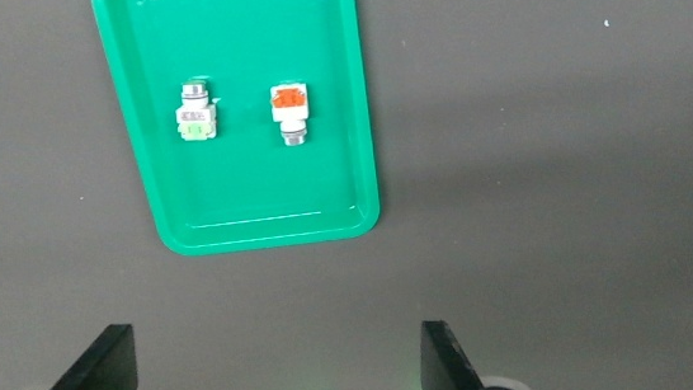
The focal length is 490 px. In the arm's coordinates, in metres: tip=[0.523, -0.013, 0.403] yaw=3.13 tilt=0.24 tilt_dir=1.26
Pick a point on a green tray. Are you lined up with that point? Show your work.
Green tray: pixel (249, 17)
Spot straight below the gripper: (326, 111)
Error right in the image ≈ -0.081 m
Error up in the image ≈ 0.102 m
Image right, in the arm's axes = (cos(yaw), sin(yaw)) = (cos(3.13), sin(3.13)) = (-1.000, 0.012)
Image up, in the arm's axes = (-sin(yaw), cos(yaw)) = (-0.012, -1.000)
Move = error right × image right + error up × image up = -0.081 × (-1.000, 0.012) + 0.102 × (-0.012, -1.000) = (0.080, -0.103) m
Goal = tip + move = (0.523, -0.013) + (0.080, -0.103) = (0.603, -0.116) m
Length of the move = √(0.080² + (-0.103)²) = 0.130 m
Lined up (within 0.02 m)? 0.130 ≥ 0.02, so no
